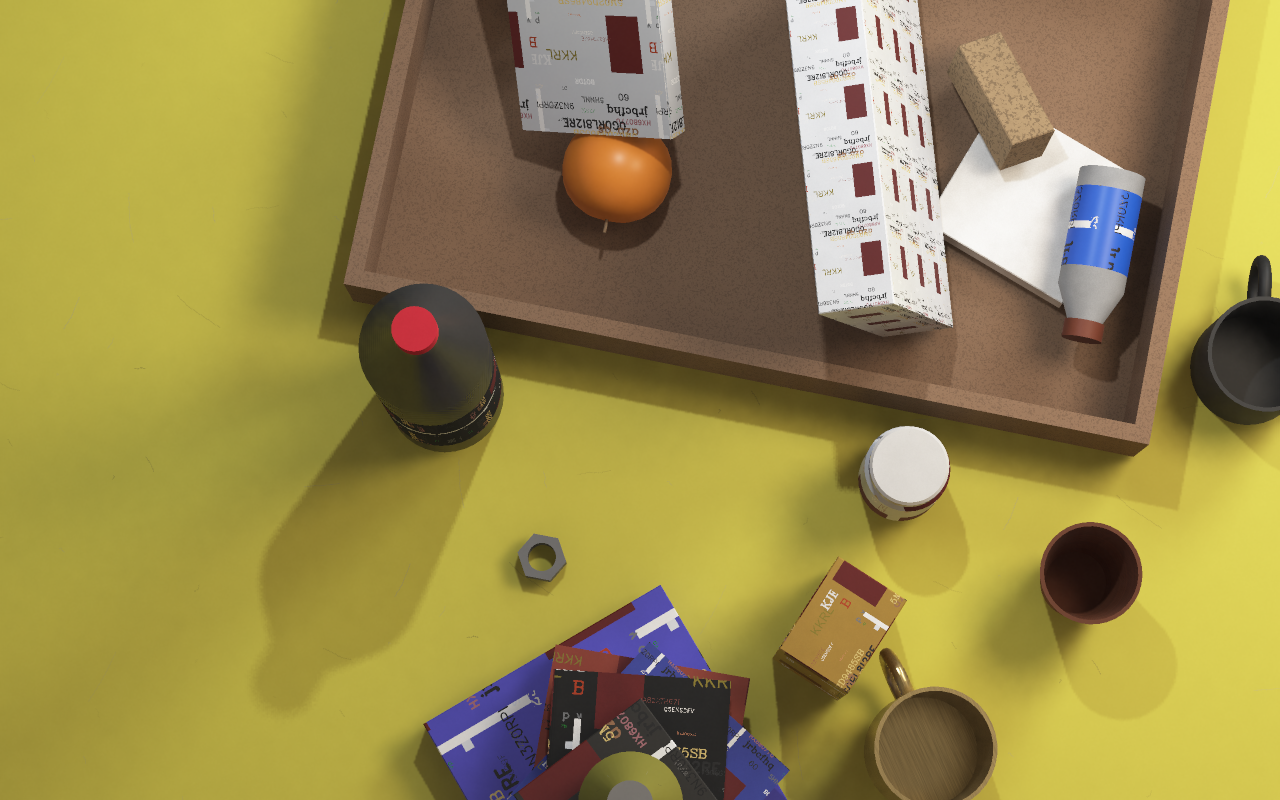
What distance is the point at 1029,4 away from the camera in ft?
7.841

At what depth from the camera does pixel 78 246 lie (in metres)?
2.371

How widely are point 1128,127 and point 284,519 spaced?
0.705m

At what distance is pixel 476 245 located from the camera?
2366mm

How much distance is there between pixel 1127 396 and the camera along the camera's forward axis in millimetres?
2348

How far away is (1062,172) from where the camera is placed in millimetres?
2350

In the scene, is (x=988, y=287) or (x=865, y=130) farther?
(x=988, y=287)

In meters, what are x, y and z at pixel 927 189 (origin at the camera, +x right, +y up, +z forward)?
(0.212, 0.156, 2.305)

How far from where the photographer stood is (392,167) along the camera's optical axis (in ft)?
7.669

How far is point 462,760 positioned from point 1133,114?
27.75 inches

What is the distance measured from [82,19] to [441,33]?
0.906 ft

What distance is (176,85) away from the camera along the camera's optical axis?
238.8 centimetres

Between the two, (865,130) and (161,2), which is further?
(161,2)

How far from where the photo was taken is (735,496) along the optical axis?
234.2cm

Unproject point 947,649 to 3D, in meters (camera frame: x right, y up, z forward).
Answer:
(0.229, -0.186, 2.326)

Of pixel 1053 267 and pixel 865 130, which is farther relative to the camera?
pixel 1053 267

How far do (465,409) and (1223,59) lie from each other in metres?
0.663
